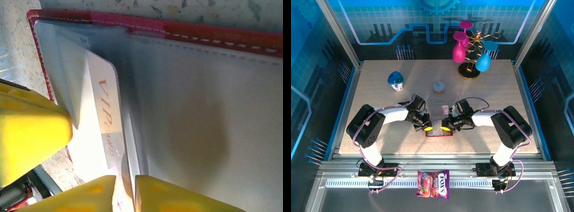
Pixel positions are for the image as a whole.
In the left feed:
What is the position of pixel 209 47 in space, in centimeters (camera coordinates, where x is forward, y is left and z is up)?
(6.4, -1.6, 1.4)

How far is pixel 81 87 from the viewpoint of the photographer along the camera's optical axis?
109 mm

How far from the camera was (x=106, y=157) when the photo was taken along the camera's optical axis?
0.116 meters

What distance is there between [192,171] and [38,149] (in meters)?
0.073

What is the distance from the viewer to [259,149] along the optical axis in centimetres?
6.7

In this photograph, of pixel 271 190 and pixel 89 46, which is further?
pixel 89 46

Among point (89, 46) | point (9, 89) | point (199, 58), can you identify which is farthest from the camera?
point (9, 89)

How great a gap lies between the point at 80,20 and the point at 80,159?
0.078 meters

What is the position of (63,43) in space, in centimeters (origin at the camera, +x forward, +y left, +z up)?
(10.8, 3.3, 2.6)

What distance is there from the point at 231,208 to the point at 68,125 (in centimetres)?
8.8

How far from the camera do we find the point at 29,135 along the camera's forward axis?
118 mm

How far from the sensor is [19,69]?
0.222 meters

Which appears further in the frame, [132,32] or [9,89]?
[9,89]

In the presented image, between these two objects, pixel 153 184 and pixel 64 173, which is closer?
pixel 153 184

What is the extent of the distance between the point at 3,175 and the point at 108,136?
0.163 ft

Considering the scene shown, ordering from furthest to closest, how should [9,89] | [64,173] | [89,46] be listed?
1. [64,173]
2. [9,89]
3. [89,46]

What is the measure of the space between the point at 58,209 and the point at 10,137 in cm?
5.5

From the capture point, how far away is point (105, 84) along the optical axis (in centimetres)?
9.0

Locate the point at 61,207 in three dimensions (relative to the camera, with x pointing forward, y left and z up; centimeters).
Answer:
(7.0, 2.1, -2.7)

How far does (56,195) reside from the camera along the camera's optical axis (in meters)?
0.074

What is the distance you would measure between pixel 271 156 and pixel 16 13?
0.171 metres

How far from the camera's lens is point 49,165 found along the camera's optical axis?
0.287 meters

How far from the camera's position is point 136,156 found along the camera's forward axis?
107 millimetres
